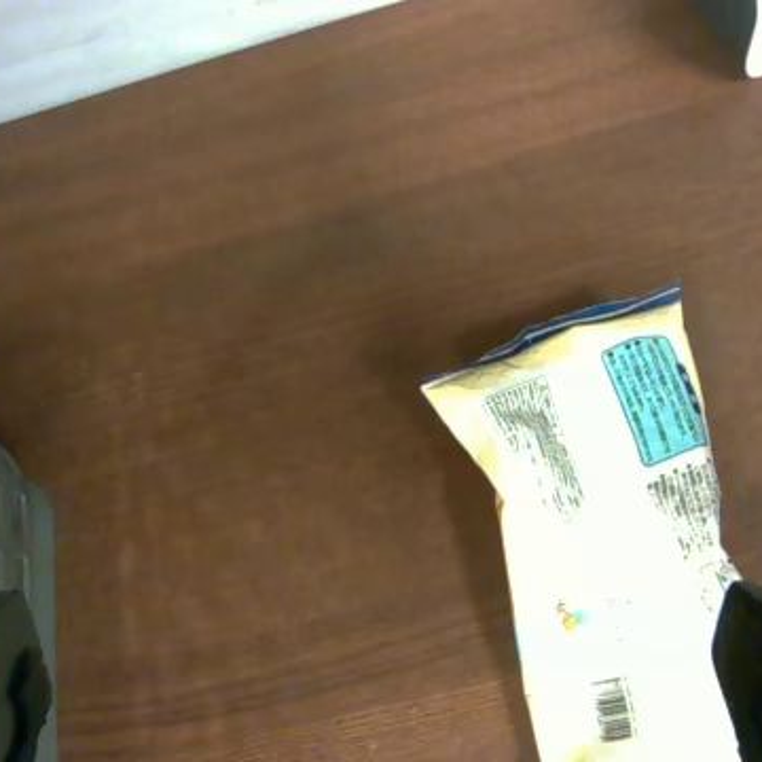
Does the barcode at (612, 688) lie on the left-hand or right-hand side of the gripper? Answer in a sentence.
I'm going with right.
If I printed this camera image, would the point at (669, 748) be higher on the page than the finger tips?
No.
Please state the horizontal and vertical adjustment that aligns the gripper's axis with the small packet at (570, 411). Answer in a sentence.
Move the gripper 89 mm to the right and 83 mm down.
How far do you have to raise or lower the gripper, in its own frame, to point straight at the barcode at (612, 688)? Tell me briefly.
185 mm down in the tool frame.
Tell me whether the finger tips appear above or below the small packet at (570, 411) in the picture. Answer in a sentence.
The finger tips appear below the small packet at (570, 411) in the picture.
